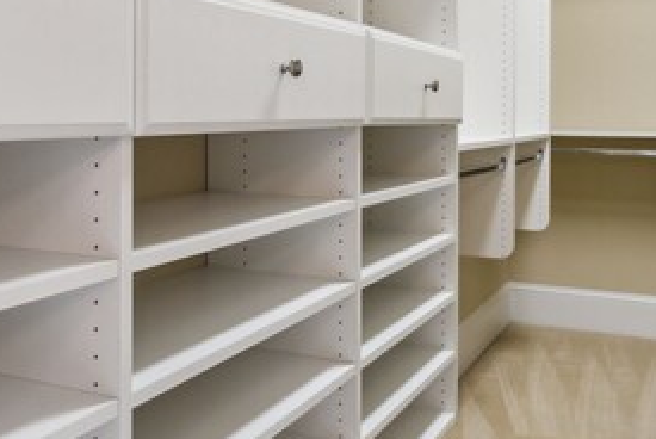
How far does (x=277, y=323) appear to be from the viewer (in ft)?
3.80

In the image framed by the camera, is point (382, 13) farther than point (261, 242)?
Yes

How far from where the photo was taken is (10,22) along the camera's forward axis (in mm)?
661

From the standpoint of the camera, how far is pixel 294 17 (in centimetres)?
107

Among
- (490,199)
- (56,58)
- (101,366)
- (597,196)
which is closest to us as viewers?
(56,58)

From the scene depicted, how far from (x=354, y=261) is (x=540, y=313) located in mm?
2392

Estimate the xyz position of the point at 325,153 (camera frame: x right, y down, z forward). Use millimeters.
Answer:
(-1, -131, 1340)

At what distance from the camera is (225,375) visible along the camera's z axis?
135 cm

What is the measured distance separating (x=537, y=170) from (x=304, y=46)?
6.65 feet

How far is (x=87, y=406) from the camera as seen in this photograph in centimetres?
83

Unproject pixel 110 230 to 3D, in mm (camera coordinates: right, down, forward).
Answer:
(-242, 7, 828)

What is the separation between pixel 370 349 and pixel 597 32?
7.86 ft

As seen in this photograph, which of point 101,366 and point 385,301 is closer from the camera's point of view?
point 101,366

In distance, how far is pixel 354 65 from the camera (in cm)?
126

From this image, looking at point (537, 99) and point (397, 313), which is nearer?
point (397, 313)

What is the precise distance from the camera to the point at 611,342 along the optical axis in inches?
126

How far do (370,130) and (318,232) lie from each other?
0.70m

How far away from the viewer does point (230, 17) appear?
0.94 meters

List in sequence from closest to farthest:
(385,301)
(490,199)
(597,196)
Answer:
1. (385,301)
2. (490,199)
3. (597,196)

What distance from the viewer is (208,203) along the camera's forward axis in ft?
4.36

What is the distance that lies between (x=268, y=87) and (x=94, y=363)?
0.44 meters

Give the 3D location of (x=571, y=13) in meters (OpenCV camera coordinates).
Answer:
(1.20, -1.01, 3.19)

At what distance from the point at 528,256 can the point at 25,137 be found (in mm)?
3097
